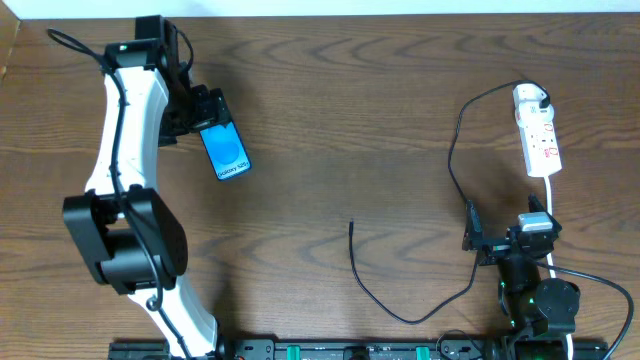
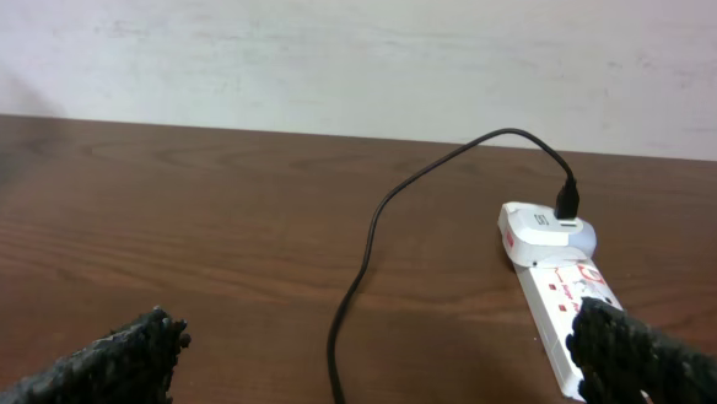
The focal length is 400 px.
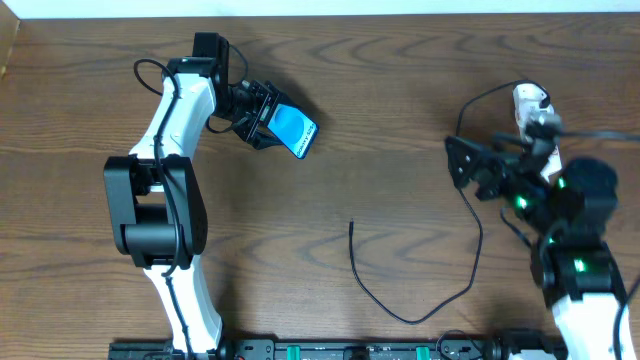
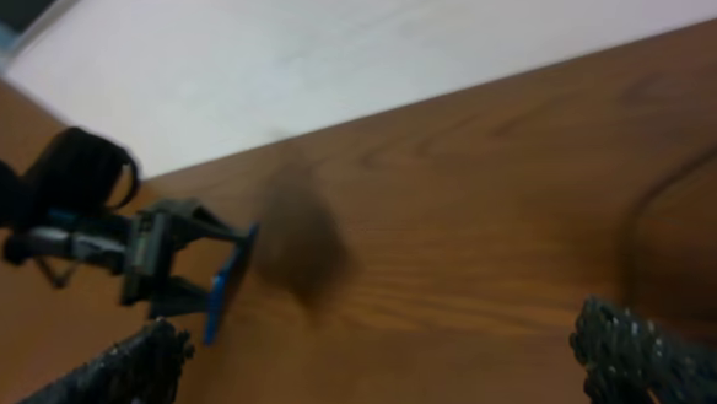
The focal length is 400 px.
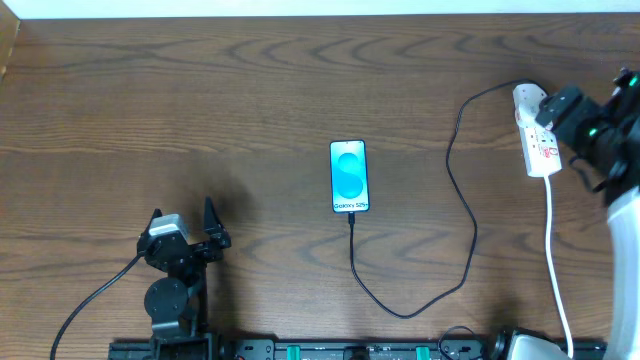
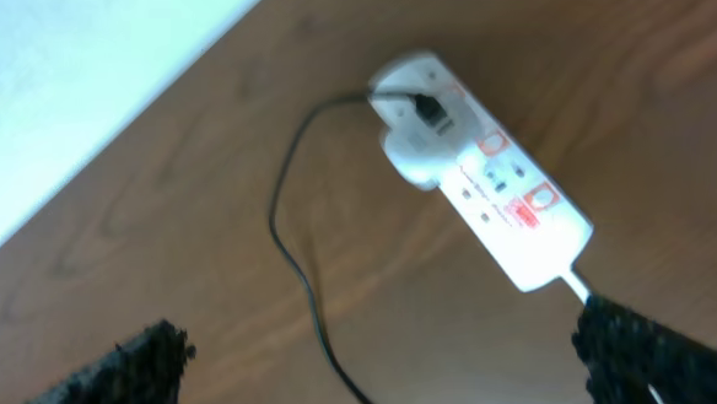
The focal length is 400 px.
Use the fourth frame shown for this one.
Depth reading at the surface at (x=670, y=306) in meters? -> around 0.284 m
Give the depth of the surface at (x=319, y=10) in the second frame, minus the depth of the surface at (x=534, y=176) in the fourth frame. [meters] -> 0.116 m
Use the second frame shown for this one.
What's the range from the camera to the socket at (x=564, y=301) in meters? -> around 0.297 m
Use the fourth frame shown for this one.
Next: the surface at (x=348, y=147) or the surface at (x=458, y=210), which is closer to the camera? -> the surface at (x=458, y=210)
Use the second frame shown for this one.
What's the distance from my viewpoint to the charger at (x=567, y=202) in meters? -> around 0.331 m
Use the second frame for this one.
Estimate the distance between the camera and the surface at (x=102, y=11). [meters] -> around 0.551 m
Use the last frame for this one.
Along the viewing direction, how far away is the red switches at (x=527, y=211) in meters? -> around 0.281 m
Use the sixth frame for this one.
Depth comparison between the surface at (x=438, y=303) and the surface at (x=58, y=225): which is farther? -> the surface at (x=58, y=225)
